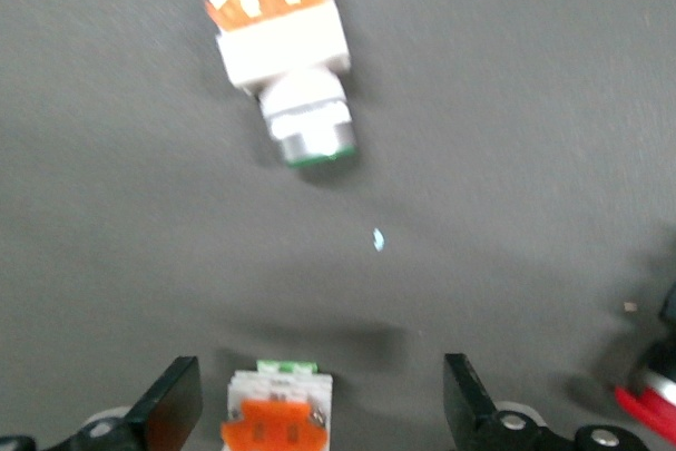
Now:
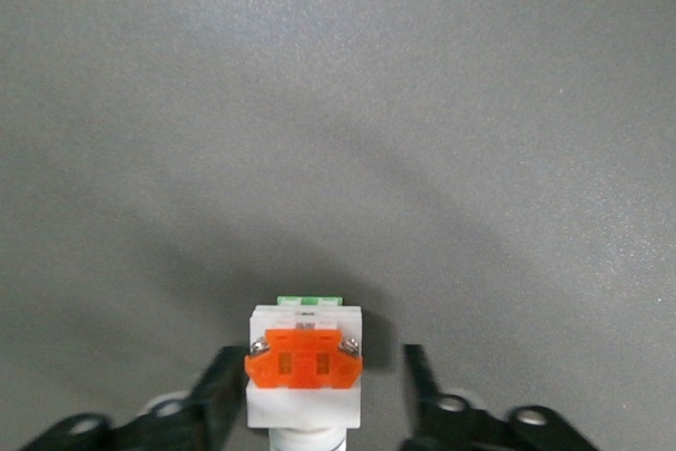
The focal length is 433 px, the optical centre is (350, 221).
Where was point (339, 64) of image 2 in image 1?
out of view
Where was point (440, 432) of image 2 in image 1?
on the gripper
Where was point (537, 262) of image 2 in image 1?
out of view
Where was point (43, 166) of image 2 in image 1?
out of view
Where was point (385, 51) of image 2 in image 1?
out of view
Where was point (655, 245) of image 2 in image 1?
out of view
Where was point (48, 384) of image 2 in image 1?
[47, 171]
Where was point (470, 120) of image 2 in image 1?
out of view
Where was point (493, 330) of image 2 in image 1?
out of view
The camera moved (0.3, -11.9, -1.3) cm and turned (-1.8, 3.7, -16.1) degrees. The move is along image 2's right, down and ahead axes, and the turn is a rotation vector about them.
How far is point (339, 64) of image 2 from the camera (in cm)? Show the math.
In image 1: out of view, so can't triangulate
Depth: about 14.4 cm
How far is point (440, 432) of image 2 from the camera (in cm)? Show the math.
In image 1: it moves with the camera, so can't triangulate
Depth: about 10.2 cm
